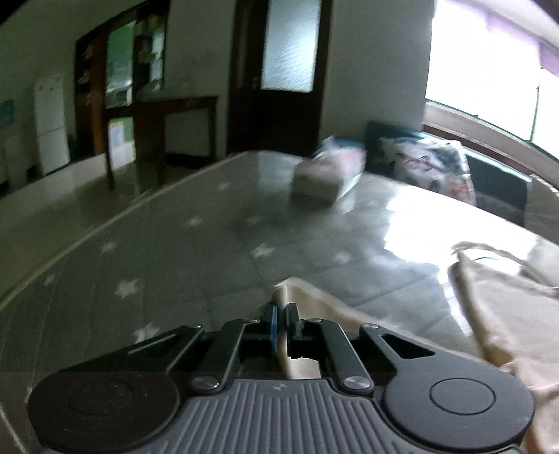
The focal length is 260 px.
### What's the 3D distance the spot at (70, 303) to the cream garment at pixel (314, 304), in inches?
9 in

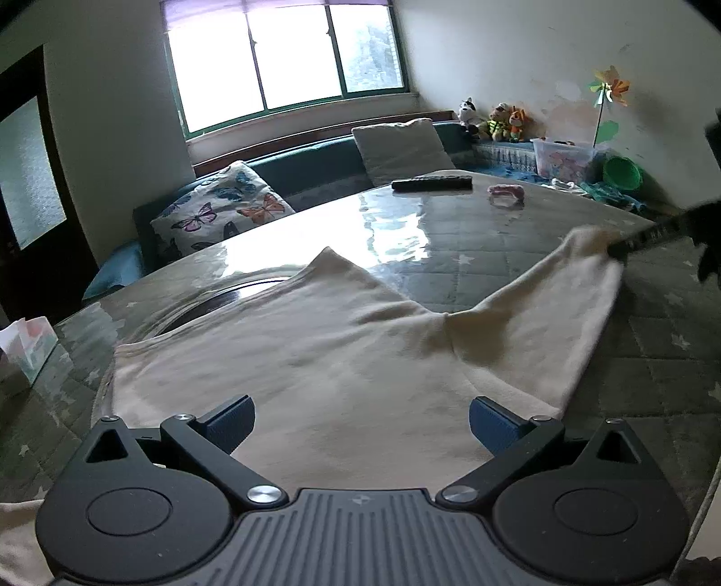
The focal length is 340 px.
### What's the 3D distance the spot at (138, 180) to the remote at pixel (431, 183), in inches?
69 in

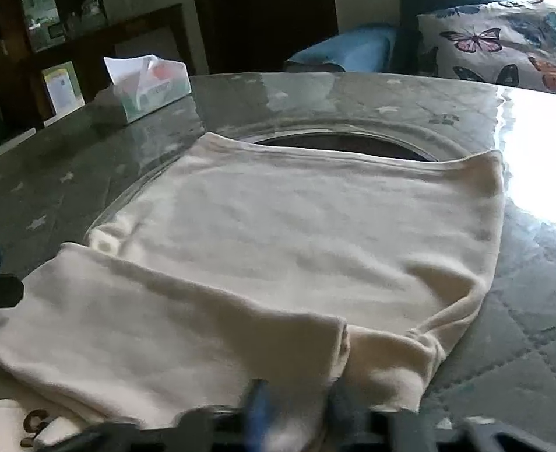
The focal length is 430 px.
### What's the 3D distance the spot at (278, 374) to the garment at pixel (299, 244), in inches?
5 in

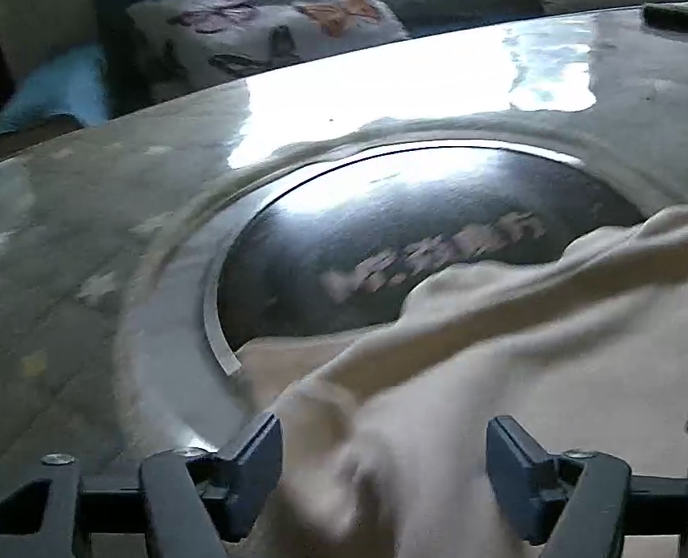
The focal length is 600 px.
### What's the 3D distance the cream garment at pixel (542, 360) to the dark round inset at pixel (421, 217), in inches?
5 in

